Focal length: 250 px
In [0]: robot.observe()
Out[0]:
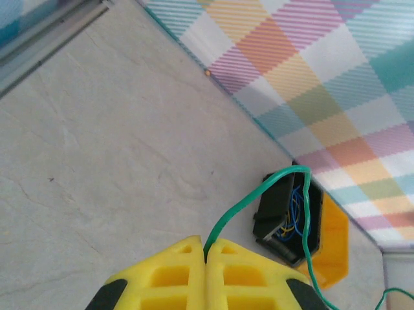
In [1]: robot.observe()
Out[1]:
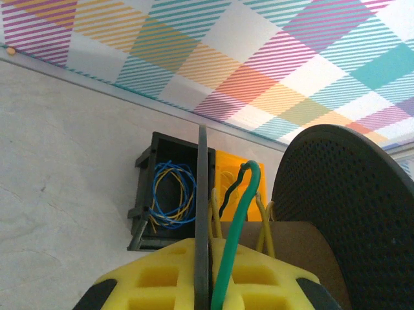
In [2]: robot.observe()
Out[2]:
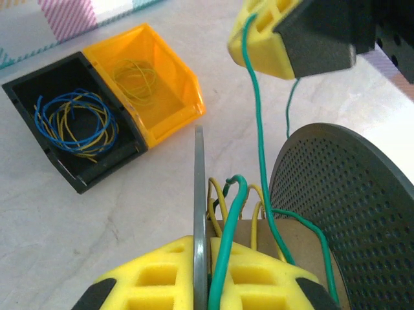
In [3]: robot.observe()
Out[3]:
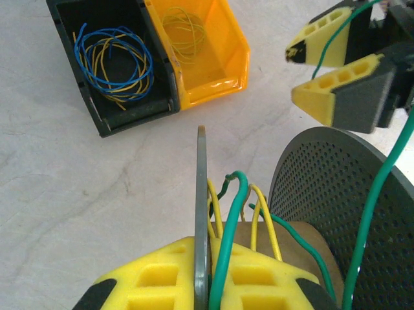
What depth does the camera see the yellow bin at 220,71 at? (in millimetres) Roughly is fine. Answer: ~444 mm
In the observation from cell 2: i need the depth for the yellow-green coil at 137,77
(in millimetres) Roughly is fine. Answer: ~470 mm
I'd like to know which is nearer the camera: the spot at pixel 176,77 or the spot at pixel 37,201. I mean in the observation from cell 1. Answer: the spot at pixel 37,201
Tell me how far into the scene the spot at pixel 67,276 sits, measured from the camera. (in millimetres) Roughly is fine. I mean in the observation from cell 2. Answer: ~349 mm
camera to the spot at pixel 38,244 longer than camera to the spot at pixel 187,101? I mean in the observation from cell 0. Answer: no
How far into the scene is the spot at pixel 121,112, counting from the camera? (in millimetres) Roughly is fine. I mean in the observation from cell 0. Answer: ~396 mm
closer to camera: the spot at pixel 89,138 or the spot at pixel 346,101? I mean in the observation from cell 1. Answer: the spot at pixel 89,138
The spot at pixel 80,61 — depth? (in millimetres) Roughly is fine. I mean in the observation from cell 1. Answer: ~441 mm
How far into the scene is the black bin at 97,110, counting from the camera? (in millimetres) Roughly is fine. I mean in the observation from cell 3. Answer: ~326 mm
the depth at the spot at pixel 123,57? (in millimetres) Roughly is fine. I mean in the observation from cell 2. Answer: ~445 mm
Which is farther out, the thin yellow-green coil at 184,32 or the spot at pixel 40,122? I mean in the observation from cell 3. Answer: the thin yellow-green coil at 184,32
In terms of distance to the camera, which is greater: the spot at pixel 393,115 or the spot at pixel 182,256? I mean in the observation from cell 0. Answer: the spot at pixel 393,115
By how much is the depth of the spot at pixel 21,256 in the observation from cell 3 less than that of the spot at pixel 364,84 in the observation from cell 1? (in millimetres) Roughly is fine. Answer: 161 mm
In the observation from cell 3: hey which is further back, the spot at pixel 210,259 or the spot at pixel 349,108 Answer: the spot at pixel 349,108
